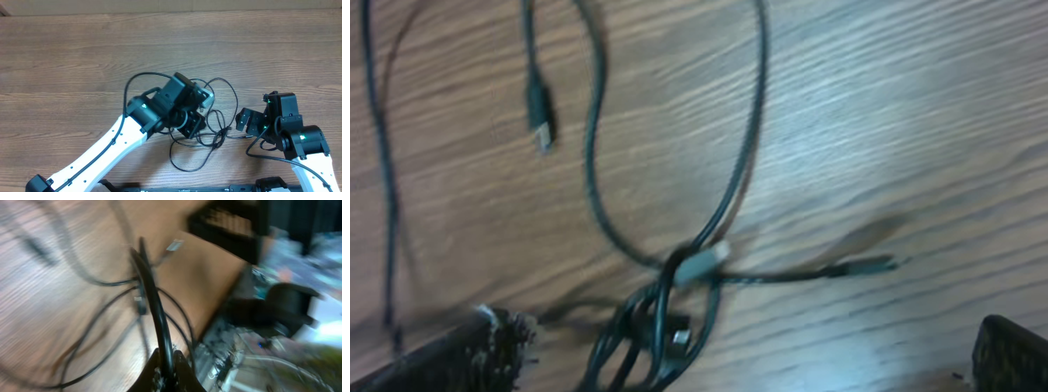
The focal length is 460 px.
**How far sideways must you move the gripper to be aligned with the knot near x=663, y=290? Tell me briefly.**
0.05 m left to line up with the knot near x=663, y=290.

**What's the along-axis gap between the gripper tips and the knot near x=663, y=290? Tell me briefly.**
Roughly 0.13 m.

